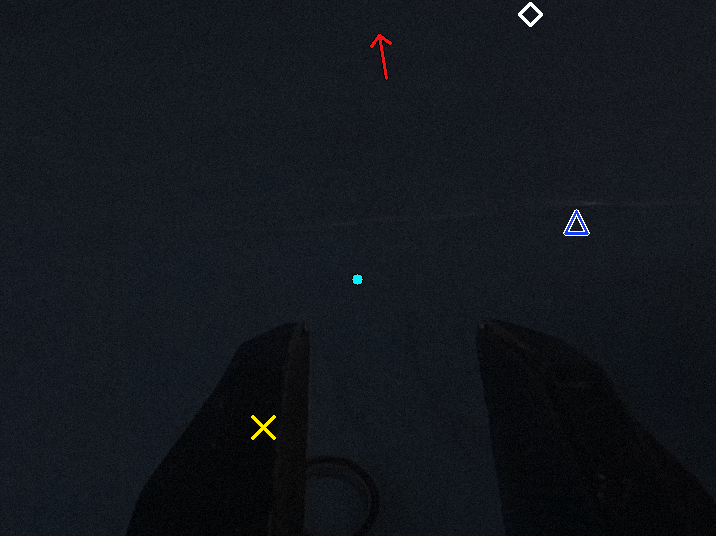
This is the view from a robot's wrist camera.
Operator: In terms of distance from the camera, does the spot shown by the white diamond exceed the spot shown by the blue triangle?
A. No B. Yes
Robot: B.
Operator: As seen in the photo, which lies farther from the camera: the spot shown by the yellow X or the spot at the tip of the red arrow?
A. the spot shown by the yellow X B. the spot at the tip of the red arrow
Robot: B.
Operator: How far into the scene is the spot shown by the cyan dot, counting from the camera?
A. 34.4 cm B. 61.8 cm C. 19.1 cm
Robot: C.
